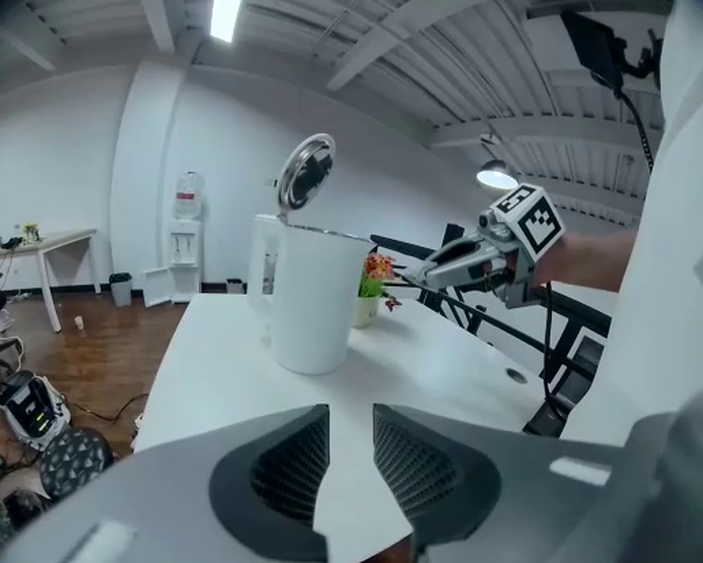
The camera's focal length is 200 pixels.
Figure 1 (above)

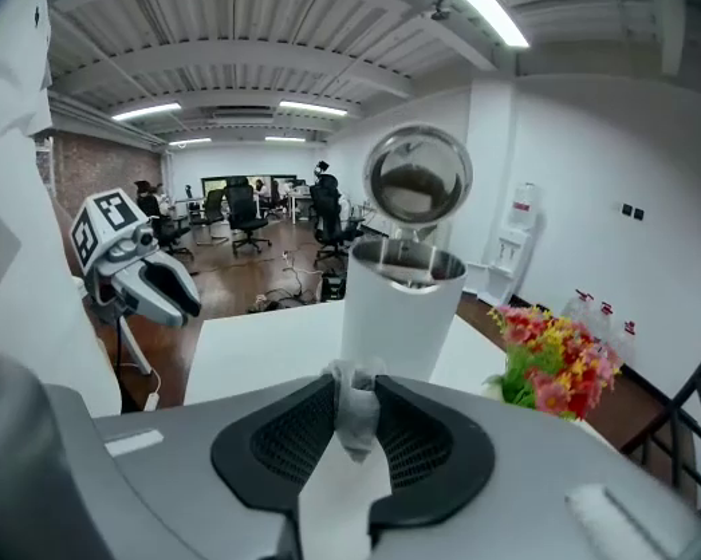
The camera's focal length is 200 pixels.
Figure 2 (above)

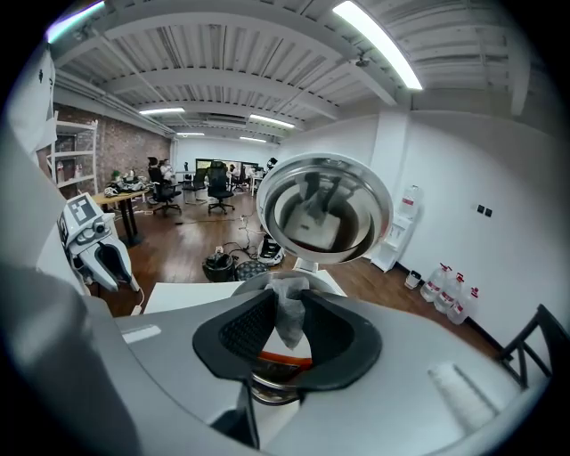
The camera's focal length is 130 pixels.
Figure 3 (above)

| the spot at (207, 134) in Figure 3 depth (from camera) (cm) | 432 |
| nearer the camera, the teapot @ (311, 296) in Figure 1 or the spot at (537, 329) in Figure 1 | teapot @ (311, 296) in Figure 1 |
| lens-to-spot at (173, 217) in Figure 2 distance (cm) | 395 |
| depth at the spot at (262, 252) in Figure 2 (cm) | 304 |
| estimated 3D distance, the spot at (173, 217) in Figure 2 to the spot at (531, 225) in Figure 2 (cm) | 667 |
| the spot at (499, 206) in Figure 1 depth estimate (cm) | 25 |
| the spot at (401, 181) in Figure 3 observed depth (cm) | 175 |
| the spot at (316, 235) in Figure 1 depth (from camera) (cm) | 26 |
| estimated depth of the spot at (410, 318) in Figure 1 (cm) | 65 |
